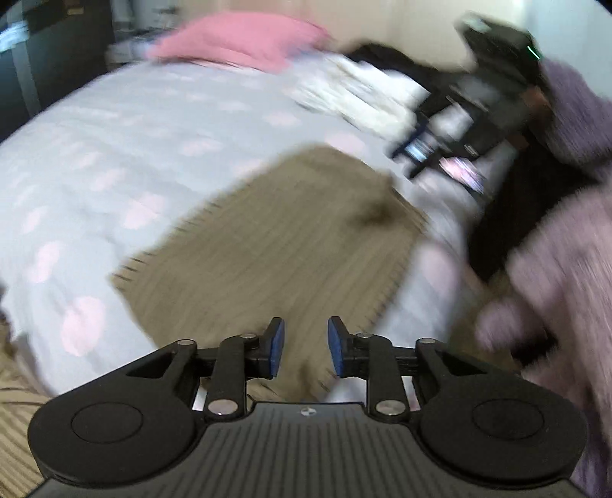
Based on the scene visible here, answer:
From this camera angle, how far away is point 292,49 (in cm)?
72.5

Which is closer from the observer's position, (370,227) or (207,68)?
(370,227)

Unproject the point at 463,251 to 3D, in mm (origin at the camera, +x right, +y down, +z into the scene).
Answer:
(194, -3, 327)

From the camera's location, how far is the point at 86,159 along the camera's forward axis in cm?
41.7

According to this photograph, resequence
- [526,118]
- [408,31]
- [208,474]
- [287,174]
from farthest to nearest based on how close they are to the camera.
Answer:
[408,31] > [287,174] > [526,118] > [208,474]

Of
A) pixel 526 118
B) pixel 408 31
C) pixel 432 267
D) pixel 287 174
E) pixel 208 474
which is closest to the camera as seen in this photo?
pixel 208 474

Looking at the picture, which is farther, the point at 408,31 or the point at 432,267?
the point at 408,31

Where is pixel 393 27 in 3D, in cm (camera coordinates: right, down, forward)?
(28.2, -77.5, 72.9)

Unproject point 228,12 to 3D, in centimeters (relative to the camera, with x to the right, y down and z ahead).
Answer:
(-30.6, -89.0, 74.8)

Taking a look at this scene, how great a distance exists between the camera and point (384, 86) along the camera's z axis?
18.38 inches

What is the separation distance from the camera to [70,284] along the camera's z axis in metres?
0.247

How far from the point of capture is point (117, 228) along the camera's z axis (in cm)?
30.3

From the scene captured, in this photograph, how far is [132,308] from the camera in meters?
0.231

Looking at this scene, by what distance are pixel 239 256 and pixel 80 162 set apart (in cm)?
44.7

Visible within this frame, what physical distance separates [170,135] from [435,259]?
0.485 metres

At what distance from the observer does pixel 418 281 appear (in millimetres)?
286

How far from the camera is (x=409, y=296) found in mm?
275

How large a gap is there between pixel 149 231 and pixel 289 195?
6.89 inches

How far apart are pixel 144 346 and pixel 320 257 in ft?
0.628

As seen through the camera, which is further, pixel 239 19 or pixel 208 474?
pixel 239 19

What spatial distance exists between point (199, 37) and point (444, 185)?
38.44 inches

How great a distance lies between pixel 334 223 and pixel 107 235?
0.928ft

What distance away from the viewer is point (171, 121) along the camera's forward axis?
1.630ft
